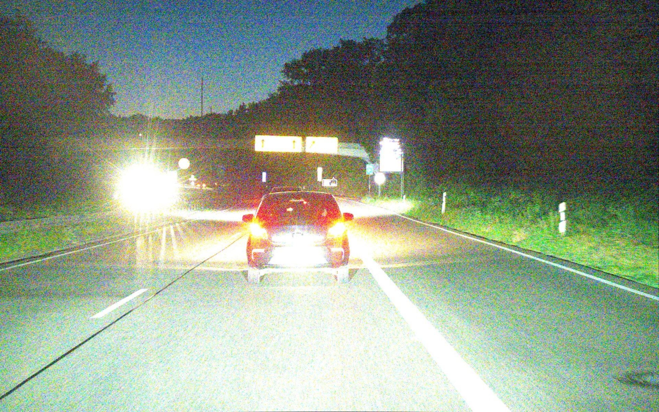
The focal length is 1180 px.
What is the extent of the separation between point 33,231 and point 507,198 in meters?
23.9

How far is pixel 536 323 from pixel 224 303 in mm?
4548

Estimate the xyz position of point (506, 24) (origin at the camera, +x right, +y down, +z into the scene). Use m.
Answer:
(5.91, -5.78, 38.69)

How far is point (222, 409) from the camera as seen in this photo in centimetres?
813

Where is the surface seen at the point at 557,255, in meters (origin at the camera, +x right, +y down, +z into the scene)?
(4.99, 1.15, 25.46)

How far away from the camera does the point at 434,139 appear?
229ft

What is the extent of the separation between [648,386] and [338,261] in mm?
8503

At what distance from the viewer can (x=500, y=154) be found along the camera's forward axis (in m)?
57.3

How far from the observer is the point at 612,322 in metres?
13.3

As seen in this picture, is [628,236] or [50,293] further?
[628,236]

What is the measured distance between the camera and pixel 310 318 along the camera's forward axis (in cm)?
1376

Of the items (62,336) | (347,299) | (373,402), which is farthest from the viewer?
(347,299)

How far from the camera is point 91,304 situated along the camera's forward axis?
617 inches

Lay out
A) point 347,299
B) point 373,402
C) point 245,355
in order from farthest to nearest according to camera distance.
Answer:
point 347,299, point 245,355, point 373,402

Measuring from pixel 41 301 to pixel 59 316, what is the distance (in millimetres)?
1943

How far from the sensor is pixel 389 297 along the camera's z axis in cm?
1630

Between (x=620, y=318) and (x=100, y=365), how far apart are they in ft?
21.2

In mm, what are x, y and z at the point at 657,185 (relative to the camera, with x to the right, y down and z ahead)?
(8371, -406, 29778)

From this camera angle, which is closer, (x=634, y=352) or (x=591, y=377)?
(x=591, y=377)

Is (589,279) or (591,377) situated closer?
(591,377)

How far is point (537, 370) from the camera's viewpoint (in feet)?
32.7

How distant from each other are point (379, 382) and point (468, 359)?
146 centimetres

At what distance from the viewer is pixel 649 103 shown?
34820 mm
